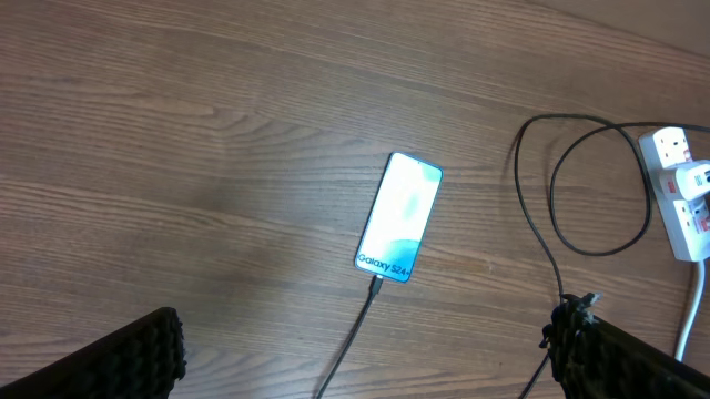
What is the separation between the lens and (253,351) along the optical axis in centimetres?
43.0

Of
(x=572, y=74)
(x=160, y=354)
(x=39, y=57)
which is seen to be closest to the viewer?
(x=160, y=354)

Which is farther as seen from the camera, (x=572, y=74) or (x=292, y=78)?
(x=572, y=74)

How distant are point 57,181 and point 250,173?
0.208 meters

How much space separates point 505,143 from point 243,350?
1.442 feet

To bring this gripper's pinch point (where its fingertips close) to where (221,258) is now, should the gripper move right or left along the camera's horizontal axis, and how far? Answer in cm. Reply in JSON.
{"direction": "left", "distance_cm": 15.9}

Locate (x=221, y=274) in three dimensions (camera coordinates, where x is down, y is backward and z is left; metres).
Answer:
(0.088, -0.426, 0.159)

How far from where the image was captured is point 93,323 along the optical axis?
0.398 meters

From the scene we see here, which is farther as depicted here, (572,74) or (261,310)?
(572,74)

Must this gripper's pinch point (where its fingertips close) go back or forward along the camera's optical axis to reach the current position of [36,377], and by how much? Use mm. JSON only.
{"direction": "back", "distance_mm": 37}

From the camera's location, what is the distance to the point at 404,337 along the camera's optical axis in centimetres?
46.8

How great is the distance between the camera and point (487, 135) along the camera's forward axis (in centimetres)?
50.3

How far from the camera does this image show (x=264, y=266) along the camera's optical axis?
1.432 feet

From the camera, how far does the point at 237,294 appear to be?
0.429 metres

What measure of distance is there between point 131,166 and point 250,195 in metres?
0.137

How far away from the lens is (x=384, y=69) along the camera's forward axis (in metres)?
0.478

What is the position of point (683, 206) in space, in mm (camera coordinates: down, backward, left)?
(9, -533, -490)

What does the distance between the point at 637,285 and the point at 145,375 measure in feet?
2.200

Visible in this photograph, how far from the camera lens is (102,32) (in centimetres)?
41.2

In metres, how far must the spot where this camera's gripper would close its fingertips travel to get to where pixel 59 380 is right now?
0.060

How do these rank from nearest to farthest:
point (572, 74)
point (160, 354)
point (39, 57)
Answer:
point (160, 354), point (39, 57), point (572, 74)

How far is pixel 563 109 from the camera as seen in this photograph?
0.530m

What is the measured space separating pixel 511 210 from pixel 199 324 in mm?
432

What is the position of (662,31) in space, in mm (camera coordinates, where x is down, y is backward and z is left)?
(-271, -572, -491)

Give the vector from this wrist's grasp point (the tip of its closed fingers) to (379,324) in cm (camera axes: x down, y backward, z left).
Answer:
(12.5, -36.7, -3.2)

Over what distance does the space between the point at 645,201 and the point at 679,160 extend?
7.4 centimetres

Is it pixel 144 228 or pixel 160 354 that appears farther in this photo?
pixel 144 228
